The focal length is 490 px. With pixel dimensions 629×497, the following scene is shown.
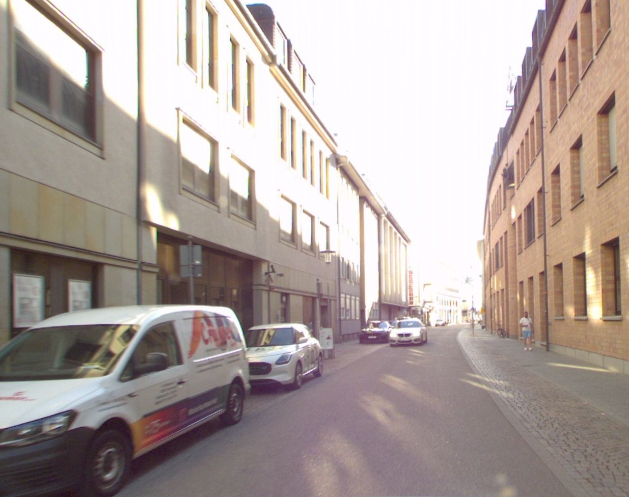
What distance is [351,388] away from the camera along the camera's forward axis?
1002cm

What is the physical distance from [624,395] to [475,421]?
3740 millimetres

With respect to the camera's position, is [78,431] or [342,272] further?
[342,272]

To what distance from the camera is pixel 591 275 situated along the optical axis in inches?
536

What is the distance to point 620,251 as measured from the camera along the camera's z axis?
1159cm

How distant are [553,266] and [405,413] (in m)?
14.5

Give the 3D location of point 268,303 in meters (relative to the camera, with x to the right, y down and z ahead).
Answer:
(-1.73, 2.23, 20.23)

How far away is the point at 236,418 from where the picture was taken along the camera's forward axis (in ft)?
24.4

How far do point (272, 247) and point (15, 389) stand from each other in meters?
16.6

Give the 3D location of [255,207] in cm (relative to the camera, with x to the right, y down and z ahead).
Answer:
(-204, -144, 1933)

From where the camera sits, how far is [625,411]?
6852 mm

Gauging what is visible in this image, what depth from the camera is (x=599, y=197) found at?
524 inches

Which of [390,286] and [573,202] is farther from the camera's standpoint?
[390,286]

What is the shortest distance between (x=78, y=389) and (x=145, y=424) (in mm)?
852

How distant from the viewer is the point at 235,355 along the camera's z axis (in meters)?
7.69

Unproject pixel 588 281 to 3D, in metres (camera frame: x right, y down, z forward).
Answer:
(8.56, 0.96, 14.30)

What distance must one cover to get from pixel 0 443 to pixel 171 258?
1055 centimetres

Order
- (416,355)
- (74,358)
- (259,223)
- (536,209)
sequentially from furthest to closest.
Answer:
(536,209)
(259,223)
(416,355)
(74,358)

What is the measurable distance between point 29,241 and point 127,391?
510 centimetres

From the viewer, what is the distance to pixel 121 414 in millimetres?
4868

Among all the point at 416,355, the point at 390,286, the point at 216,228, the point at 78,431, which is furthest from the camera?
the point at 390,286

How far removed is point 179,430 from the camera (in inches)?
228

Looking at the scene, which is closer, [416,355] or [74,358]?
[74,358]
